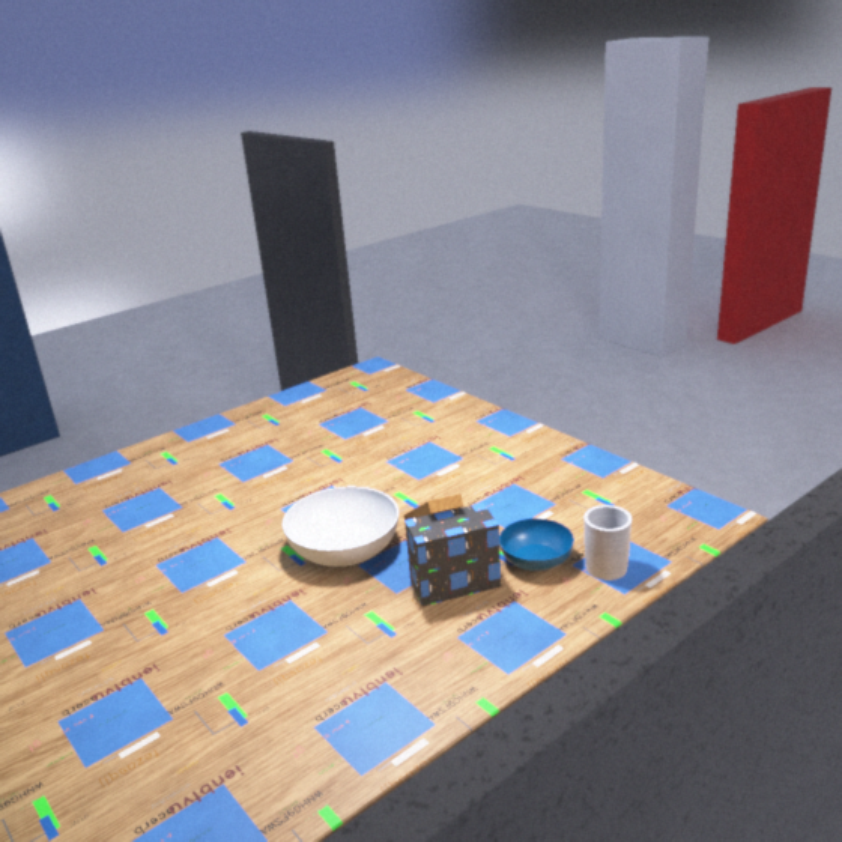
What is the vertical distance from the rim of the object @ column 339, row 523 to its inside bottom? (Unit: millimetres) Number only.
46
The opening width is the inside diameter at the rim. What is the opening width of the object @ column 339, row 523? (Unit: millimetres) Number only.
158
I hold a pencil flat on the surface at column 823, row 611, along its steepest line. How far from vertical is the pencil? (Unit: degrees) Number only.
0
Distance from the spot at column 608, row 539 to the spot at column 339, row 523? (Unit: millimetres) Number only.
402
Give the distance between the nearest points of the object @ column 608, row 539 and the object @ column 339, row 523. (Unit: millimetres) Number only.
254
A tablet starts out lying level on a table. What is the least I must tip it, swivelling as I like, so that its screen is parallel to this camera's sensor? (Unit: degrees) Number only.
64
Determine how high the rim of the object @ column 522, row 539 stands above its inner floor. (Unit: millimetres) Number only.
30
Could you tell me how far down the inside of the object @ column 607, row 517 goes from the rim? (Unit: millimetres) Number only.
73
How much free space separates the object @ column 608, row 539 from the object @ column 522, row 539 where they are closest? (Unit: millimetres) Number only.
15
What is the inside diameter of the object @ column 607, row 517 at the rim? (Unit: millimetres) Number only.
52
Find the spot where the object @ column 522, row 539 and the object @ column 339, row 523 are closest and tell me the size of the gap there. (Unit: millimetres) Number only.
142
